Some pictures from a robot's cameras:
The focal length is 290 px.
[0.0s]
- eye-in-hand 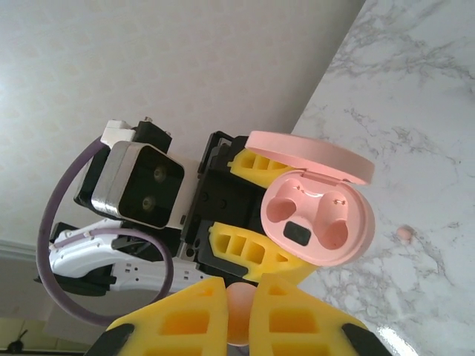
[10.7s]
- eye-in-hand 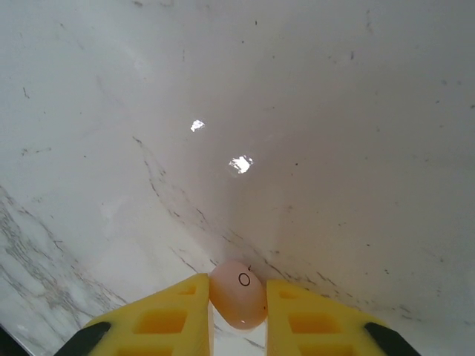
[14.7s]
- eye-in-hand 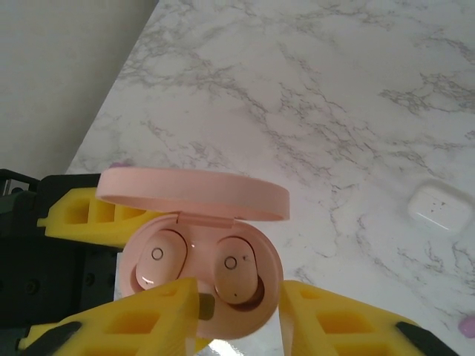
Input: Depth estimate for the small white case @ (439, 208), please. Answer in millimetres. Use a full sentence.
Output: In this image, the depth of the small white case @ (439, 208) is roughly 333mm.
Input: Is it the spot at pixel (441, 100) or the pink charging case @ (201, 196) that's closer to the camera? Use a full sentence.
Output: Of the two, the spot at pixel (441, 100) and the pink charging case @ (201, 196), the one nearest the camera is the pink charging case @ (201, 196).
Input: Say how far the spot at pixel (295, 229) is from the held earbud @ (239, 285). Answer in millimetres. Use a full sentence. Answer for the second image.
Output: The real-world distance between the spot at pixel (295, 229) and the held earbud @ (239, 285) is approximately 24mm.
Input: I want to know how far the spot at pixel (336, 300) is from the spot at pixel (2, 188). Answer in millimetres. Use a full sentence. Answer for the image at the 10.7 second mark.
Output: The distance from the spot at pixel (336, 300) to the spot at pixel (2, 188) is 158mm.
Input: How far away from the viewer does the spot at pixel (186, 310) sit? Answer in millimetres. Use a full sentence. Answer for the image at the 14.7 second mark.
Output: The spot at pixel (186, 310) sits 78mm from the camera.
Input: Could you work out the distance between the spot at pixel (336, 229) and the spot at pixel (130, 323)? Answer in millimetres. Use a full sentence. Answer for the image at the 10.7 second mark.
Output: The Euclidean distance from the spot at pixel (336, 229) to the spot at pixel (130, 323) measures 54mm.
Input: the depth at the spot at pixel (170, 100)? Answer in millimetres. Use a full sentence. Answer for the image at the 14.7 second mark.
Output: From the lens, the spot at pixel (170, 100) is about 574mm away.
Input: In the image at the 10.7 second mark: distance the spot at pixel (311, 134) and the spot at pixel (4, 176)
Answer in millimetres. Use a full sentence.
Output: The spot at pixel (311, 134) and the spot at pixel (4, 176) sit about 144mm from each other.
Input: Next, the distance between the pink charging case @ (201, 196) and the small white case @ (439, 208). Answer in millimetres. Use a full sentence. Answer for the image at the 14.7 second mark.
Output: The distance separating the pink charging case @ (201, 196) and the small white case @ (439, 208) is roughly 357mm.
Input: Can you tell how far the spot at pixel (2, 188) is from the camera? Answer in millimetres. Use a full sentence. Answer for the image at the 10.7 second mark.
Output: The spot at pixel (2, 188) lies at roughly 142mm from the camera.
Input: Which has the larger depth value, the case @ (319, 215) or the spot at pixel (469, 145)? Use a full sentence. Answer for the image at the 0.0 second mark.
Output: For the case @ (319, 215) versus the spot at pixel (469, 145), the deeper object is the spot at pixel (469, 145).
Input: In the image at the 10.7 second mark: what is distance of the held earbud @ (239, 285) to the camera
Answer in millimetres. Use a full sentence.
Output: The held earbud @ (239, 285) is at a depth of 88mm.
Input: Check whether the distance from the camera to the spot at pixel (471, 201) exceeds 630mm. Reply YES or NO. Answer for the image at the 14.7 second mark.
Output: NO
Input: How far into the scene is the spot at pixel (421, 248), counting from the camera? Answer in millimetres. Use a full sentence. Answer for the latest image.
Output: Relative to the camera, the spot at pixel (421, 248) sits at a depth of 337mm.
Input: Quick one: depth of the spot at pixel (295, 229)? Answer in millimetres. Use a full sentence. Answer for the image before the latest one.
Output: The range from the camera to the spot at pixel (295, 229) is 81mm.
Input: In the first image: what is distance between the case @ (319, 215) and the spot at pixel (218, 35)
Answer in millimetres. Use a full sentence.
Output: The straight-line distance between the case @ (319, 215) and the spot at pixel (218, 35) is 661mm.
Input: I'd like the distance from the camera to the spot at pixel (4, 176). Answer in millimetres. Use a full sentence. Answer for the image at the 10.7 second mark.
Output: Relative to the camera, the spot at pixel (4, 176) sits at a depth of 136mm.
